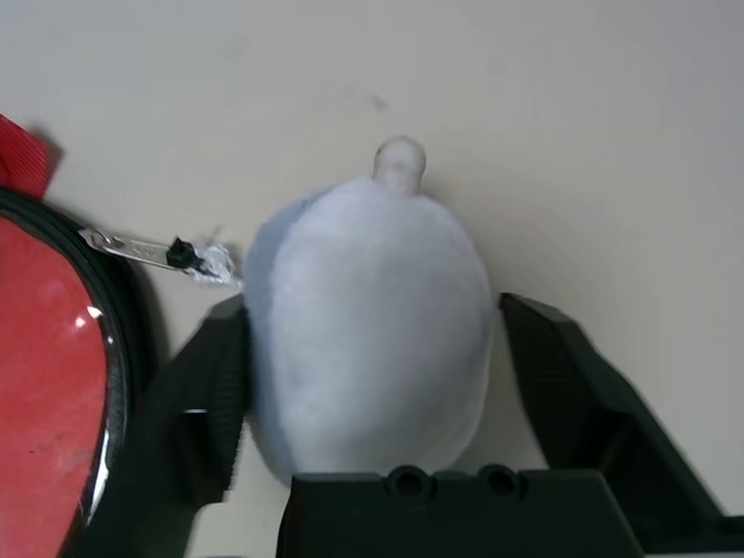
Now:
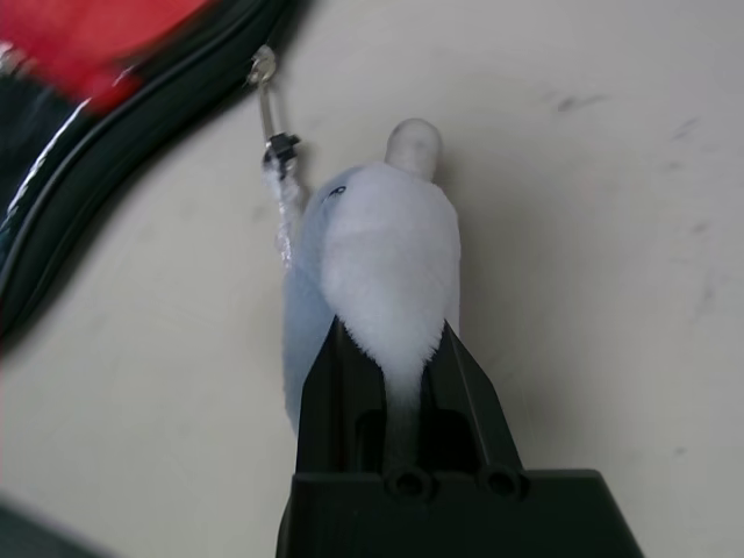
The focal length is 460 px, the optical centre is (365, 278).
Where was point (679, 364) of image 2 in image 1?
out of view
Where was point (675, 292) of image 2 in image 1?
out of view
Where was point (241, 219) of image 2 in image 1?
out of view
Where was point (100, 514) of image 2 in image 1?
out of view
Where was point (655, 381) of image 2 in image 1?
out of view
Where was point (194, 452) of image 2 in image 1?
out of view
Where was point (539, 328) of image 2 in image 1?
out of view
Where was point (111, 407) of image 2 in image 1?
out of view
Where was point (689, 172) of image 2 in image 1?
out of view
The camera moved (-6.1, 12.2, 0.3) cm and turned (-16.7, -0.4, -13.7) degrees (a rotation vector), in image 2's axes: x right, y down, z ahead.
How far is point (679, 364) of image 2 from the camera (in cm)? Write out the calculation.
In image 1: out of view, so can't triangulate
Depth ≈ 19.8 cm
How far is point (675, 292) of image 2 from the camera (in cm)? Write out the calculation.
In image 1: out of view, so can't triangulate
Depth ≈ 19.6 cm
